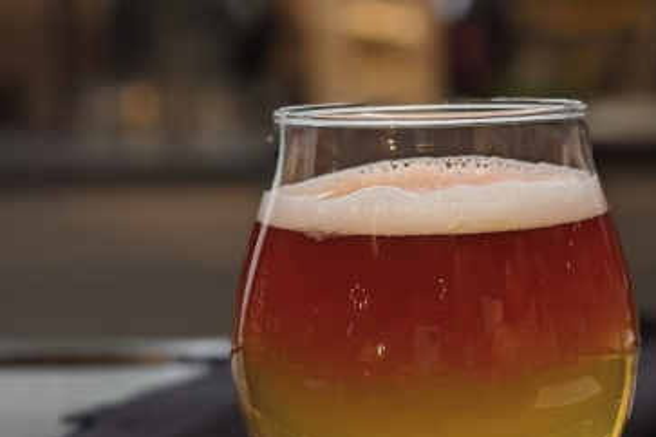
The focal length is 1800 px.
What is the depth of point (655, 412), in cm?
54.4
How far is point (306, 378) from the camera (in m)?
0.386
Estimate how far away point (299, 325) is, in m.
0.386
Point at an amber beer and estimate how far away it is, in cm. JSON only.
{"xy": [436, 353], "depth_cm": 37.6}
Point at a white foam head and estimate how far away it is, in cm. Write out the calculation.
Location: (436, 197)
Edges: (262, 204), (602, 194)
Apparent span = sqrt((602 - 262)^2 + (204 - 194)^2) = 340 px
Physical span ≈ 7.3 cm
Depth = focal length * physical span / apparent span = 1800 * 7.3 / 340 = 38.6 cm
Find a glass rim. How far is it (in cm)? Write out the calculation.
Location: (436, 112)
Edges: (273, 116), (584, 109)
Apparent span = sqrt((584 - 273)^2 + (116 - 109)^2) = 311 px
Physical span ≈ 6.9 cm
Depth = focal length * physical span / apparent span = 1800 * 6.9 / 311 = 39.9 cm
